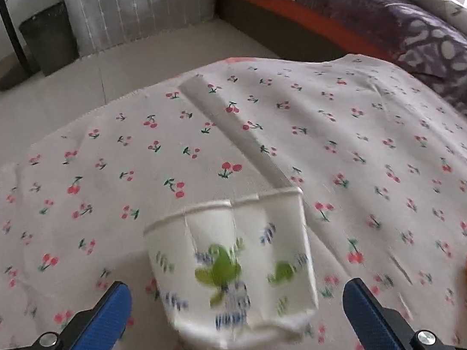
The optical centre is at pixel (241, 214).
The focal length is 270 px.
From the gripper camera's point of view, where exactly is the crushed paper cup? Please answer with x, y, z in cm using the axes x right, y down, z forward. (-0.3, 2.7, 12.9)
